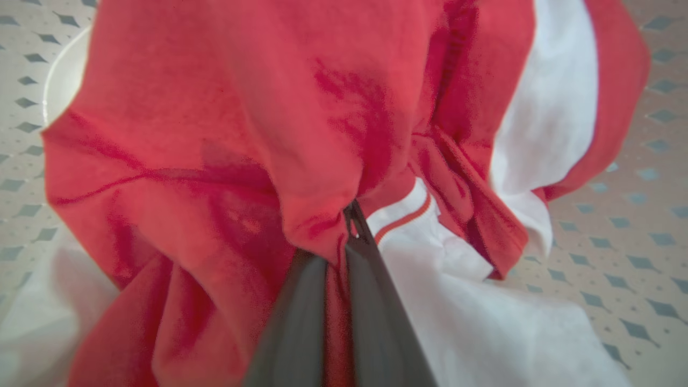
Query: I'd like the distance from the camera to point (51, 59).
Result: 0.106 metres from the camera.
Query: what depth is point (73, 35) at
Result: Somewhere near 0.106 metres.
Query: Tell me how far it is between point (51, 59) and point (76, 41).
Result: roughly 0.013 metres
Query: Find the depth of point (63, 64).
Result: About 0.111 metres from the camera.
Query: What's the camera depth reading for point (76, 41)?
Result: Close to 0.108 metres.
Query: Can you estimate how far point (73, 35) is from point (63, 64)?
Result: I'd say 0.016 metres.
